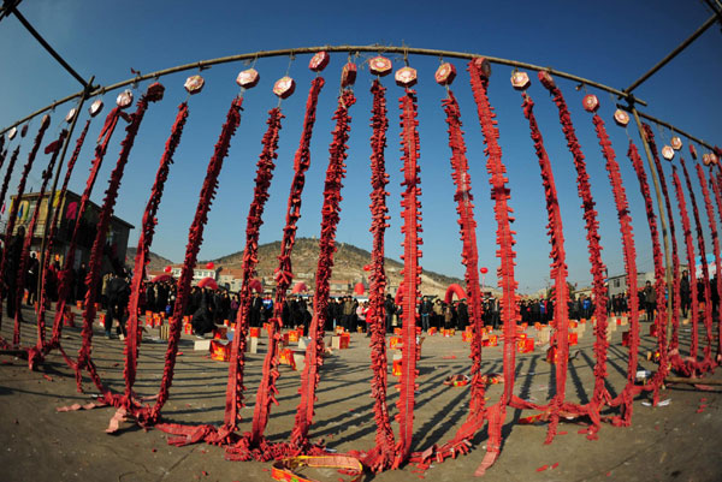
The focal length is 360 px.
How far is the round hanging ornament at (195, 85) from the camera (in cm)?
474.2
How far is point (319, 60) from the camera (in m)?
4.105
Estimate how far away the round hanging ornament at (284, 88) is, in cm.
417.6
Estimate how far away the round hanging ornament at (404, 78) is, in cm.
377.0
